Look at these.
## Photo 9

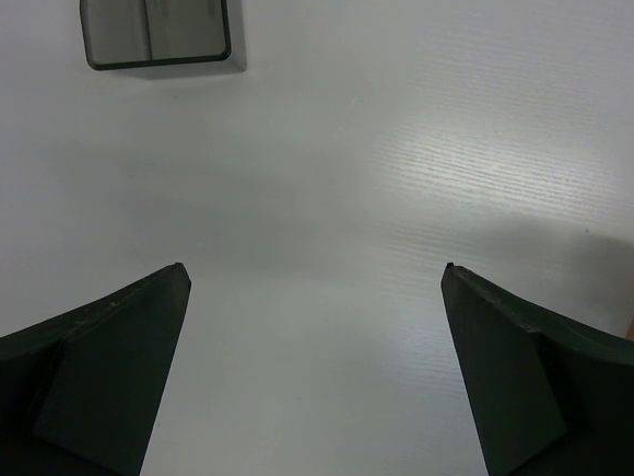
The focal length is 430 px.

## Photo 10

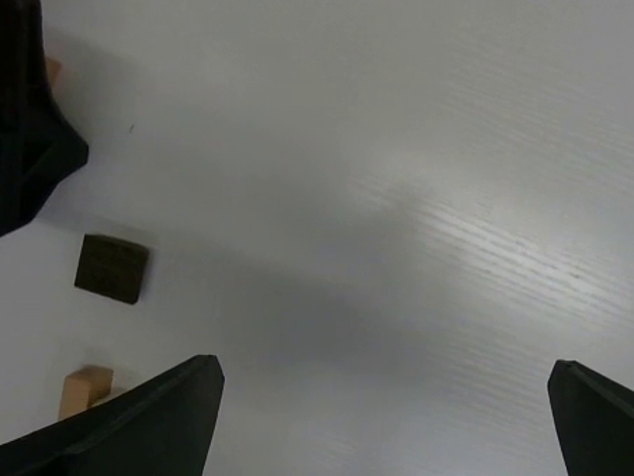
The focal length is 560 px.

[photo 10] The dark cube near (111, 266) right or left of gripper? left
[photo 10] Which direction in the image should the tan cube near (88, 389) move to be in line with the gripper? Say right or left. right
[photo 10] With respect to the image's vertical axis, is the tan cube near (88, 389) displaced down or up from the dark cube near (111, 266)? down
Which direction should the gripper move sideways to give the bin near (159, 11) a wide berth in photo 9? right
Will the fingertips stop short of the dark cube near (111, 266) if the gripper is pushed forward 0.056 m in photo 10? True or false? true
